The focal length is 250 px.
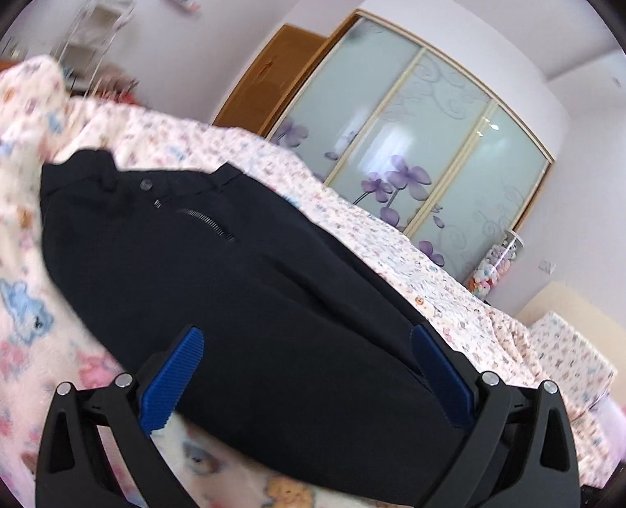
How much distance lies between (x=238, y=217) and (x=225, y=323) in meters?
0.19

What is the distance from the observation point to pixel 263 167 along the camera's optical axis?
0.72m

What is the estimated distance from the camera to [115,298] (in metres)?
0.12

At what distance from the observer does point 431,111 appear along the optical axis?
182.4 centimetres

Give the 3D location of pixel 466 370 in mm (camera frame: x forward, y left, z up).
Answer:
(69, -54, -40)

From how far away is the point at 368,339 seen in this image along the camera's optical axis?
0.26 metres

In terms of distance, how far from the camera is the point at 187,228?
9.00 inches

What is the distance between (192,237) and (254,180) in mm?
271

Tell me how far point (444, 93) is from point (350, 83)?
2.929 feet

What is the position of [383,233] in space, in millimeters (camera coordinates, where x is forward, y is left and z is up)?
(1141, -327, 94)

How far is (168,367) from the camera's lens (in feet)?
0.24

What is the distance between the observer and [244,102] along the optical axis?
2.65m

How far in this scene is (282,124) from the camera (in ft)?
7.08

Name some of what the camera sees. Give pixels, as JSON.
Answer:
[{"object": "bed", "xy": [431, 284]}]

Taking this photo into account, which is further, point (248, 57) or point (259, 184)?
point (248, 57)

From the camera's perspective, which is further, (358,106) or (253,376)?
(358,106)

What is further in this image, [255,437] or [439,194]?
[439,194]

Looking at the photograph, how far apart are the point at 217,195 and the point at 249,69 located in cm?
322.6
